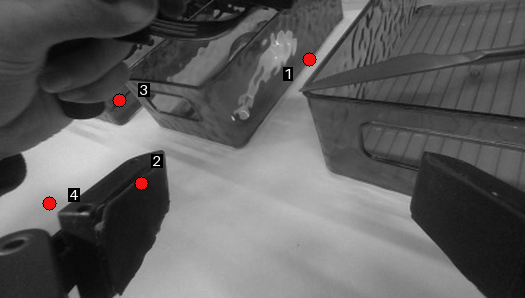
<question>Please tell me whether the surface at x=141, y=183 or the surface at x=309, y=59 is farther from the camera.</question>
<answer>the surface at x=309, y=59</answer>
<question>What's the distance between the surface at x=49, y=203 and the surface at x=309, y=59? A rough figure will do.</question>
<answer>356 millimeters</answer>
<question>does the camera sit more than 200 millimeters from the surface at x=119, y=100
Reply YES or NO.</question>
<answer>YES</answer>
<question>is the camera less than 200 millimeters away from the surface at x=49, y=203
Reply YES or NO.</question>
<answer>NO</answer>
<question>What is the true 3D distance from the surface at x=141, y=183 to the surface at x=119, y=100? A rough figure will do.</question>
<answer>354 millimeters</answer>
